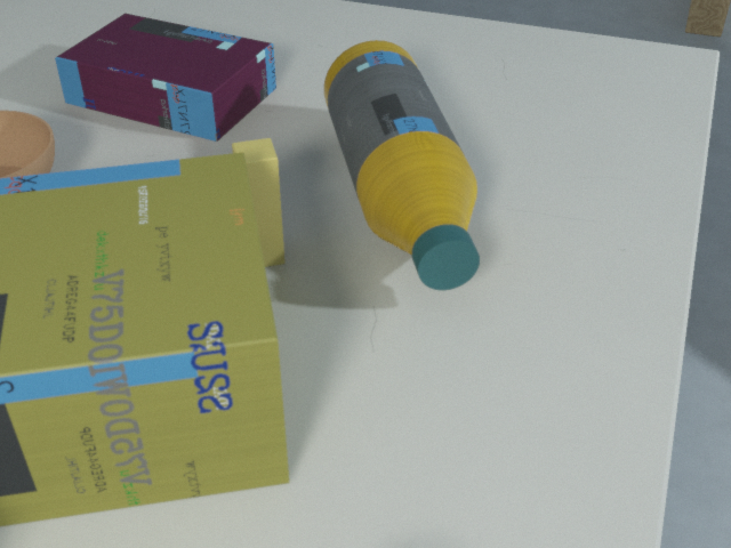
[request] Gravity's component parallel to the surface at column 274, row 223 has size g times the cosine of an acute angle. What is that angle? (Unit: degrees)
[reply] 0
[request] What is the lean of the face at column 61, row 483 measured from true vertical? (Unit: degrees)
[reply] 0
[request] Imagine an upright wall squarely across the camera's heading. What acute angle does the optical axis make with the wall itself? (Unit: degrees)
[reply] 50
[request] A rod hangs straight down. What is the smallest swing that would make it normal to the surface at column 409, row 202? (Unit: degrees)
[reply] 44
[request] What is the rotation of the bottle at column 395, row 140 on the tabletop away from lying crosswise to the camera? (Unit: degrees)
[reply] 79
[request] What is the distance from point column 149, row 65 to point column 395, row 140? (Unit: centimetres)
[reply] 20.5
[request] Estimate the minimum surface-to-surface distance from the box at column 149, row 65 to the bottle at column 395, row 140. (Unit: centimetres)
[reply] 5.7
